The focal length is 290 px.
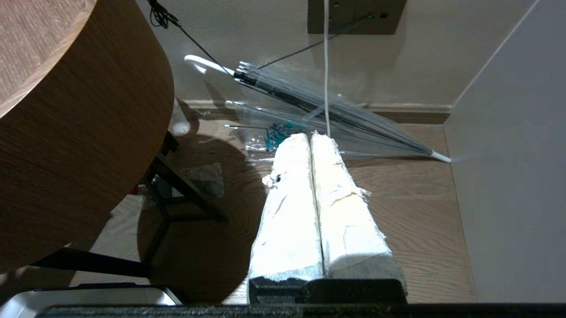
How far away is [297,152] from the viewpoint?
105mm

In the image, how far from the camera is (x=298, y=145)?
10.9cm
